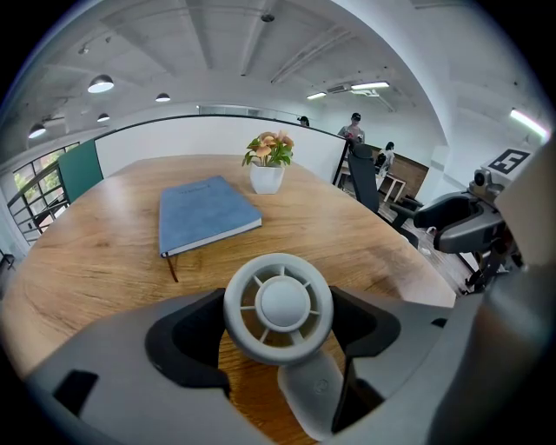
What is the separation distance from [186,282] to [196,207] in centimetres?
13.8

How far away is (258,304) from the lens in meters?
0.071

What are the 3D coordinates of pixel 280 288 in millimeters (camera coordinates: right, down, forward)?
(3, 45, 84)

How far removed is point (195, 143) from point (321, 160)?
0.890 m

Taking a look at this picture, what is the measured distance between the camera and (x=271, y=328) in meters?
0.063

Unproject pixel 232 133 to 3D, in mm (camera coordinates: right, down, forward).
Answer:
(-259, -533, 663)

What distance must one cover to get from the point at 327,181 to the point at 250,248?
3.622 ft

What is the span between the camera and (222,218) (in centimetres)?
19.6

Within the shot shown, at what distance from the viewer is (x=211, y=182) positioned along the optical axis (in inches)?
11.49

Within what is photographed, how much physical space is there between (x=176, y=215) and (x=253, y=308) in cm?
20.1

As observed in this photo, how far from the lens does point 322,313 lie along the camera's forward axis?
0.236 ft

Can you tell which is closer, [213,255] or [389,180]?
[213,255]

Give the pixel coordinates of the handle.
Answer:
(308, 395)

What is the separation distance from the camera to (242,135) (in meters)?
0.687

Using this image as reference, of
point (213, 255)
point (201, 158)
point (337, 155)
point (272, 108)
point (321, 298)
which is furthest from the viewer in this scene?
point (272, 108)

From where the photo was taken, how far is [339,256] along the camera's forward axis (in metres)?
0.186

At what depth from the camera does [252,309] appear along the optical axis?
0.232ft

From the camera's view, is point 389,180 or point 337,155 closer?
point 337,155
